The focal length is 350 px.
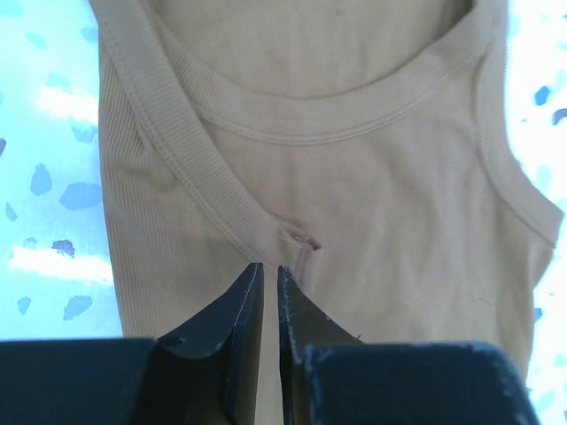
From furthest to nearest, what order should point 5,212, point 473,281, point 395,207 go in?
point 473,281 → point 395,207 → point 5,212

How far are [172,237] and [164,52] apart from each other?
0.090 m

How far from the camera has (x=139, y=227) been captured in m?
0.170

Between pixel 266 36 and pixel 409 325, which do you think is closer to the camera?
pixel 266 36

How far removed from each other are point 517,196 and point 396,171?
98 mm

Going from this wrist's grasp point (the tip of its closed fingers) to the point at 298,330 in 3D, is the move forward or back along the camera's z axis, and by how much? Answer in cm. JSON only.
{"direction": "back", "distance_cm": 7.0}

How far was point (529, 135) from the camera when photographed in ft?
0.752

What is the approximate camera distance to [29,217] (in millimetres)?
160

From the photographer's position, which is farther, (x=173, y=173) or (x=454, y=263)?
(x=454, y=263)

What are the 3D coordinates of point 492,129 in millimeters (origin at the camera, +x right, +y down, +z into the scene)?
(130, -55, 220)

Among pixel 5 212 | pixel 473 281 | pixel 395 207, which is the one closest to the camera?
pixel 5 212

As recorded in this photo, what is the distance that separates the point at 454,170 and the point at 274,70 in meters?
0.126

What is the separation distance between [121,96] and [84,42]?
2.8 cm

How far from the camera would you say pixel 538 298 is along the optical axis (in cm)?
25.4

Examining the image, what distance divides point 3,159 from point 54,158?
0.066 ft

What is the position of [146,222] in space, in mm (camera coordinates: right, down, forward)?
(-71, 4, 171)

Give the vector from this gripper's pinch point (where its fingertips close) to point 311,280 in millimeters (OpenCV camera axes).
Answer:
(21, 13, 51)

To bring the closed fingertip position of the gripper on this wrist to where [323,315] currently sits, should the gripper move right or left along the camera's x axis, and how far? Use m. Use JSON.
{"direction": "right", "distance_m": 0.017}

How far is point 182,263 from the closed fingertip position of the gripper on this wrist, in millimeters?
57

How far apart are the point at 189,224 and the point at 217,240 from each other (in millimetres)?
17

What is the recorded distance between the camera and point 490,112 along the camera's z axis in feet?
0.713

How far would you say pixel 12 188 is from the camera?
0.157 metres

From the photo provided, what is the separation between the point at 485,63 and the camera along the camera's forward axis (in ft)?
0.693

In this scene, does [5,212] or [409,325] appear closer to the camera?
[5,212]

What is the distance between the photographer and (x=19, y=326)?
0.545ft

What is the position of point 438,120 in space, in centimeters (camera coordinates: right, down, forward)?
(9.0, -5.7, 20.8)

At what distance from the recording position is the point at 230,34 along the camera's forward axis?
170 millimetres
